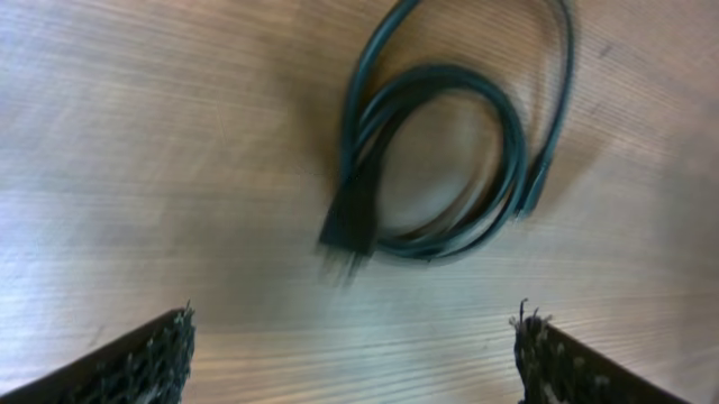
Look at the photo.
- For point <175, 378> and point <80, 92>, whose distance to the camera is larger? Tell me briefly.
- Looks like point <80, 92>.
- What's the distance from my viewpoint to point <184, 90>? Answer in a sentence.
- The camera is 5.0 inches from point <184, 90>.
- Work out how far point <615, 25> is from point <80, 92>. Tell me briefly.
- About 10.2 inches apart.
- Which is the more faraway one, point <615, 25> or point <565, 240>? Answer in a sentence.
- Point <565, 240> is more distant.
